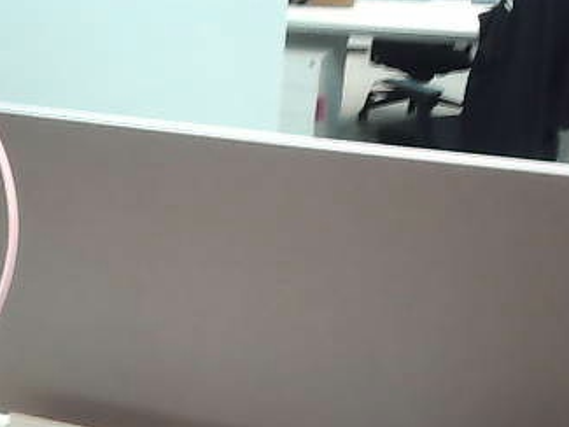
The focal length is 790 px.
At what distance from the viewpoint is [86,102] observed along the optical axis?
2.18 meters

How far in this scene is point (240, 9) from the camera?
2343 mm

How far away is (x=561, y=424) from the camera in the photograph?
0.67 meters

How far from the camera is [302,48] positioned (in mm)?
3703

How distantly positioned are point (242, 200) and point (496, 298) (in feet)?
0.70

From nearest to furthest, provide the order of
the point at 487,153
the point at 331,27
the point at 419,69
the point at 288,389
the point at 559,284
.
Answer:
the point at 559,284 < the point at 288,389 < the point at 487,153 < the point at 331,27 < the point at 419,69

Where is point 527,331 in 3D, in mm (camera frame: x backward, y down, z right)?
(-643, 94, 190)

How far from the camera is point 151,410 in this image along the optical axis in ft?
2.46

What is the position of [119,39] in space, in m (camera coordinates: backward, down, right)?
(-2.175, -0.471, -0.446)

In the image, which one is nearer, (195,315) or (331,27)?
(195,315)

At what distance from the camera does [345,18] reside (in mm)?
3682

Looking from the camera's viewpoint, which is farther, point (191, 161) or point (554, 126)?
point (554, 126)

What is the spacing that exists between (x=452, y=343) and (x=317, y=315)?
11.1cm

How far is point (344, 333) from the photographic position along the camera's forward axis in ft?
2.22

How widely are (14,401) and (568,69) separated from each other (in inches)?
99.59

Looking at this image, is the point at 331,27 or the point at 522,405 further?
the point at 331,27

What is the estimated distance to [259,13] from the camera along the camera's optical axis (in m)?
2.39

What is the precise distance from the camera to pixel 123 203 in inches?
26.37

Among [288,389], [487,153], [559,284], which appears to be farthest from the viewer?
[487,153]

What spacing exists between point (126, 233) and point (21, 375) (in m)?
0.21

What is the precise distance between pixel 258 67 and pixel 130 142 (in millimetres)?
1838

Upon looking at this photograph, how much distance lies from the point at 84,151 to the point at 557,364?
0.42m

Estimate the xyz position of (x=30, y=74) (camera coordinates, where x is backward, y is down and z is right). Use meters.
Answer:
(-2.063, -0.363, -0.661)
